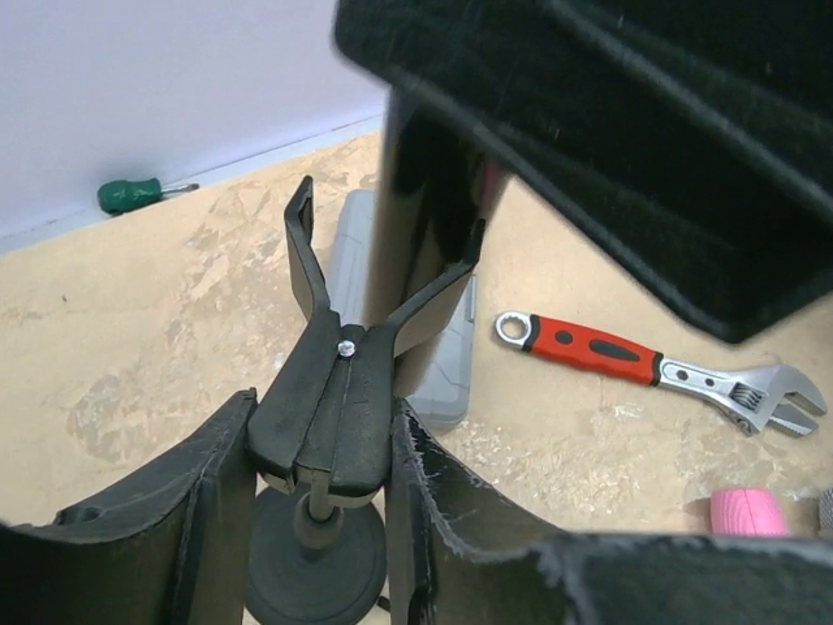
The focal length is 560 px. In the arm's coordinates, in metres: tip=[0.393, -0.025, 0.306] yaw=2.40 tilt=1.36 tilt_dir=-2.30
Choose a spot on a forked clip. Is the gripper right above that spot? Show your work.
Forked clip: at (336, 391)
Going straight down, the gripper lands at: (324, 409)
Gap right in the picture: about 0.005 m
Gap up in the picture: about -0.002 m
Picture right, in the arm's axes = (cos(yaw), sin(yaw)) = (cos(2.40), sin(2.40)) = (-0.737, 0.675)
Picture up, in the arm's axes = (-sin(yaw), cos(yaw)) = (-0.675, -0.737)
Move = gap right * picture right + gap up * picture up = 0.005 * (-0.737, 0.675) + (-0.002) * (-0.675, -0.737) = (-0.002, 0.005) m
Goal = tip + move = (0.393, -0.025) + (-0.002, 0.005) = (0.391, -0.020) m
Length of the move = sqrt((-0.002)^2 + 0.005^2) = 0.005 m
Lined up (within 0.02 m)? 0.005 < 0.02, so yes
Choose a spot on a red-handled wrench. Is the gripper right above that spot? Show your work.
Red-handled wrench: at (628, 358)
Going straight down, the gripper lands at: (324, 409)
Gap right in the picture: about 0.213 m
Gap up in the picture: about 0.138 m
Picture right, in the arm's axes = (cos(yaw), sin(yaw)) = (cos(2.40), sin(2.40)) = (-0.737, 0.675)
Picture up, in the arm's axes = (-sin(yaw), cos(yaw)) = (-0.675, -0.737)
Move = gap right * picture right + gap up * picture up = 0.213 * (-0.737, 0.675) + 0.138 * (-0.675, -0.737) = (-0.250, 0.042) m
Goal = tip + move = (0.393, -0.025) + (-0.250, 0.042) = (0.143, 0.017) m
Length of the move = sqrt((-0.250)^2 + 0.042^2) = 0.254 m
Lined up (within 0.02 m)? 0.254 >= 0.02, so no
